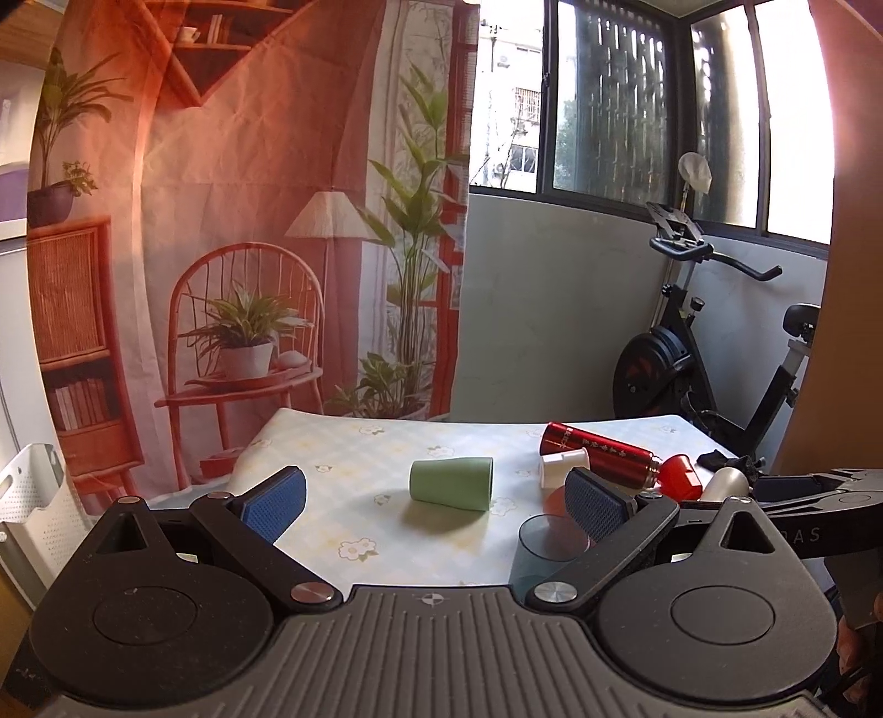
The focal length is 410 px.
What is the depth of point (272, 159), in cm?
80.7
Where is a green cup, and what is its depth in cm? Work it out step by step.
Pixel: (451, 485)
Edges: (409, 480), (492, 485)
Apparent size = √((492 − 409)² + (485 − 480)²) = 83 px
Physical size ≈ 10.6 cm
Depth = focal length × physical size / apparent size = 410 × 10.6 / 83 = 52.4 cm
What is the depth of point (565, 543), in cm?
32.0
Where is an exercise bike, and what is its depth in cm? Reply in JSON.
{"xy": [684, 339], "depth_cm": 126.1}
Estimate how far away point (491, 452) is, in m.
0.670
